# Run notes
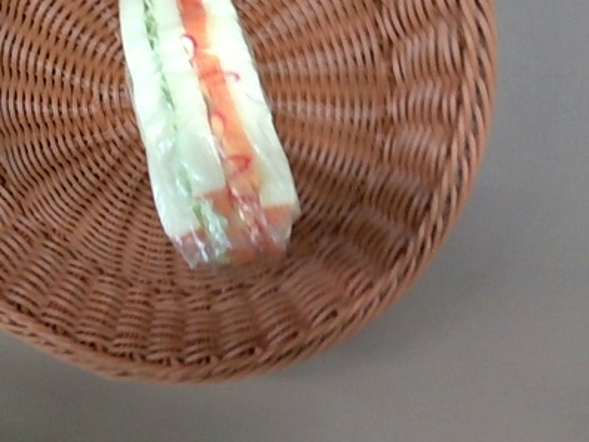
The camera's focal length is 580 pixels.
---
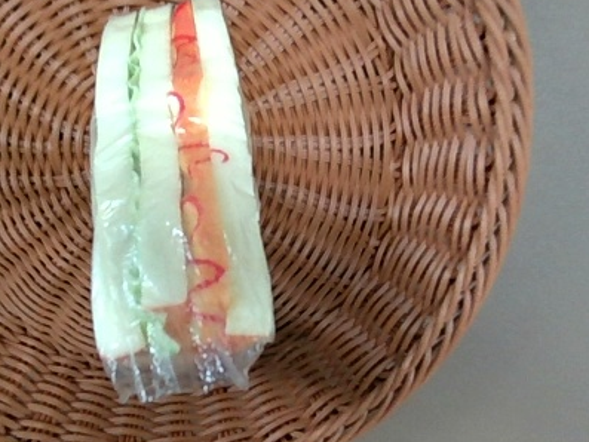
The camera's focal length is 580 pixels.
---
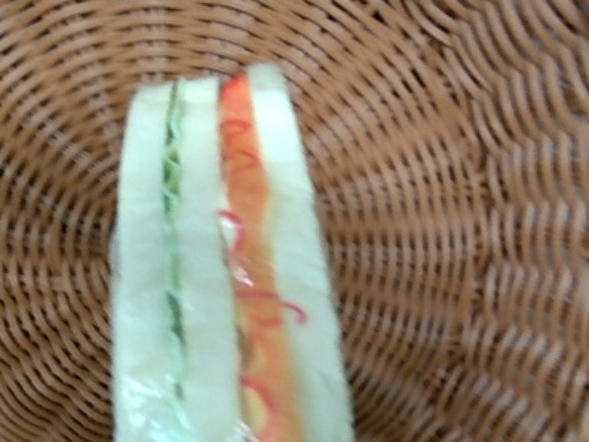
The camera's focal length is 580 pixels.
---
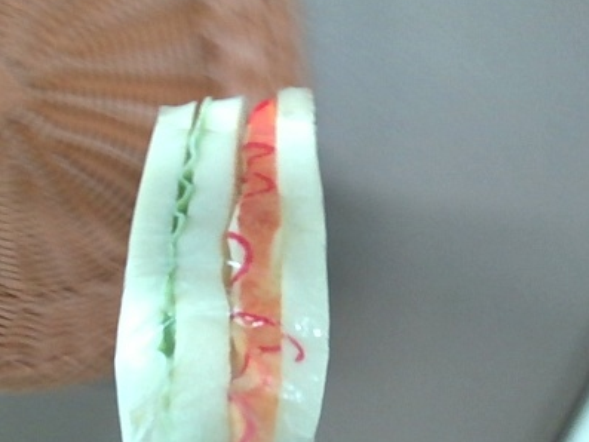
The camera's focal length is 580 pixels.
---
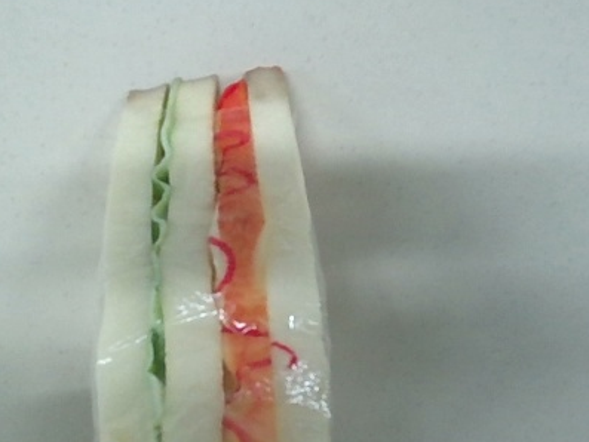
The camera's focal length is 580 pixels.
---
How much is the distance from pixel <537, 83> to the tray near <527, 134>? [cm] 1.5
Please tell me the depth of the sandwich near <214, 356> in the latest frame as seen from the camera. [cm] 11.7
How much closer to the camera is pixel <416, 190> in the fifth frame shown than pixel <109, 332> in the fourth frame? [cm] 9.3
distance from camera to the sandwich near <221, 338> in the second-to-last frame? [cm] 11.4
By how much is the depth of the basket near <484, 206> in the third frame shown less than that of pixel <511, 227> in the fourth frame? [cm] 11.0
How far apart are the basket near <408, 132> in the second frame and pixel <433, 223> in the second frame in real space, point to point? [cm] 4.2
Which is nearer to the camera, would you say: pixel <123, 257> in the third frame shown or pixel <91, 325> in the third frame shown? pixel <123, 257> in the third frame shown
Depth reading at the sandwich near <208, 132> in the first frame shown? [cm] 21.2
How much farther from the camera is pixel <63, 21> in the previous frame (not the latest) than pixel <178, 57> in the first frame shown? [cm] 4.1
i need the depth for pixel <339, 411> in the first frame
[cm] 36.4
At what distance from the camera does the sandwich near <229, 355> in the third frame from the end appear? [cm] 12.0
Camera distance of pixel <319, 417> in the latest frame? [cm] 11.5
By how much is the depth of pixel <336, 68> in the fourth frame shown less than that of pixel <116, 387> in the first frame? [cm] 6.4
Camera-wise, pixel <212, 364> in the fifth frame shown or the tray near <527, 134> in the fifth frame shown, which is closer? pixel <212, 364> in the fifth frame shown
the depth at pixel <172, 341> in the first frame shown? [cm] 30.7
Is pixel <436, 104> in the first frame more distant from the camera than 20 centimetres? Yes
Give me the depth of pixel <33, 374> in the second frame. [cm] 25.9
